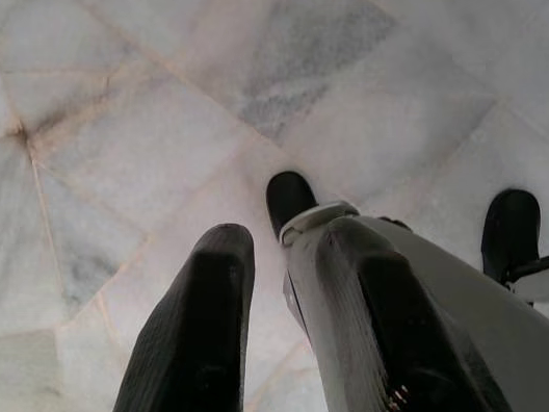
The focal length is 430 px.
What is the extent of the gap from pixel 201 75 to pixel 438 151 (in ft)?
1.211

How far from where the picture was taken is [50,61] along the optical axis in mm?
645

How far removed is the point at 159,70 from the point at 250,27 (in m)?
0.150

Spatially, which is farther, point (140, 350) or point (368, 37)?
point (368, 37)

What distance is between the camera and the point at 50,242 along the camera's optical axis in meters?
0.663

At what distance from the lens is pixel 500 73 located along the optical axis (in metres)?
0.626

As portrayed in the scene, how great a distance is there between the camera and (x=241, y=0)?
629 mm

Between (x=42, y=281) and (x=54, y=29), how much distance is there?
1.305ft

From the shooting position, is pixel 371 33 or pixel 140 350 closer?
pixel 140 350

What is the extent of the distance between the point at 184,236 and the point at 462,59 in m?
0.485

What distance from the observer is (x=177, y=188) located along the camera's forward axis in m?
0.648

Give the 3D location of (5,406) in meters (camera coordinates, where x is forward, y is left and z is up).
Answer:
(0.686, 0.451, -0.336)

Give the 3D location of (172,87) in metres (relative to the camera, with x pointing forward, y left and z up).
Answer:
(0.640, 0.156, 0.178)

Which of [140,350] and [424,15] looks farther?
[424,15]

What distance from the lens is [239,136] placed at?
640 millimetres

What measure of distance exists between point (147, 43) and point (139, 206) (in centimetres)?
24.9

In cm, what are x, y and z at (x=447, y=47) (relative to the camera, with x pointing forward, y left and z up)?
(62.4, -24.9, 22.9)

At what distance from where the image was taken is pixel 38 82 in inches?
25.51

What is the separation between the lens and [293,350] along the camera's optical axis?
0.652 metres

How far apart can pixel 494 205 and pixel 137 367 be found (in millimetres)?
666

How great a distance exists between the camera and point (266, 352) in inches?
25.78
